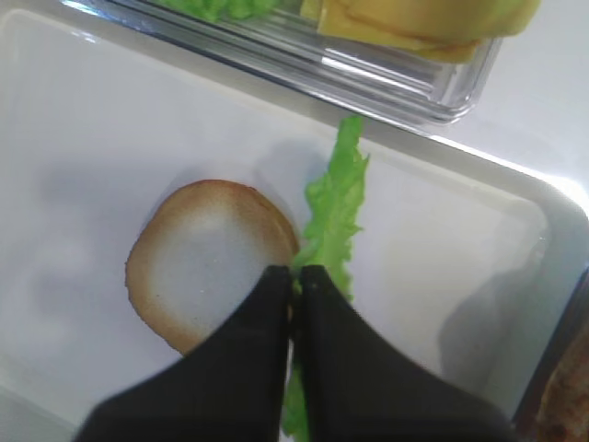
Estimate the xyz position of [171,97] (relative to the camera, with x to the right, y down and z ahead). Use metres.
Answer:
(-0.072, -0.063, 0.257)

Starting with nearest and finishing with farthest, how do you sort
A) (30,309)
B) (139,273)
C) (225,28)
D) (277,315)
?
(277,315), (225,28), (139,273), (30,309)

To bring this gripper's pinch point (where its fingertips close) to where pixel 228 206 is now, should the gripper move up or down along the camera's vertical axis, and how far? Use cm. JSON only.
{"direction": "up", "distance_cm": 2.5}

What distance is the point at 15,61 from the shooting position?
0.27 metres

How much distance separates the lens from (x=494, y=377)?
233 millimetres

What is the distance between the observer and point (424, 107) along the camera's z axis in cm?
18.7

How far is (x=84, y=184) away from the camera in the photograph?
270 millimetres

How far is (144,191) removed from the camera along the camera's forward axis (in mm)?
263

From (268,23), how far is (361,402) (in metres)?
0.20

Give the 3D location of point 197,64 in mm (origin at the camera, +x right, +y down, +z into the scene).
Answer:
(-56, -79, 253)

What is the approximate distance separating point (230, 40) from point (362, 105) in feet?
0.23

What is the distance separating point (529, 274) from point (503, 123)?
0.08 meters

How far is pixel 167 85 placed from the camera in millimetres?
258

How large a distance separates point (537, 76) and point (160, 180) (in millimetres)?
207

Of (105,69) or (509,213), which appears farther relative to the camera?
(105,69)

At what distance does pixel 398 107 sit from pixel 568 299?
118 mm

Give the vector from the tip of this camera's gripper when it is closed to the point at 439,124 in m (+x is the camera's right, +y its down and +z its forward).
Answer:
(0.062, -0.060, 0.071)

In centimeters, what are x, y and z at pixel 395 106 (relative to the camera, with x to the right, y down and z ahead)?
(4.6, -4.7, 20.9)

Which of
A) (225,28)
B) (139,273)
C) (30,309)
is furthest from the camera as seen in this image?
(30,309)

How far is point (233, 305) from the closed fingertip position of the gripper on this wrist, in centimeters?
12.5

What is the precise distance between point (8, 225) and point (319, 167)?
0.20 meters

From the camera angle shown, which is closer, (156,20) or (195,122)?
(156,20)

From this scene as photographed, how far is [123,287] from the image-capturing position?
10.56 inches

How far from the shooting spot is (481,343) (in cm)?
23.5

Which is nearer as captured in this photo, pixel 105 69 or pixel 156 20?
pixel 156 20

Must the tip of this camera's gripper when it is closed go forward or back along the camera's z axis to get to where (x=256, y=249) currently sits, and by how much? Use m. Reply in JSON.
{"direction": "forward", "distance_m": 0.114}

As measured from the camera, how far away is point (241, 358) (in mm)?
72
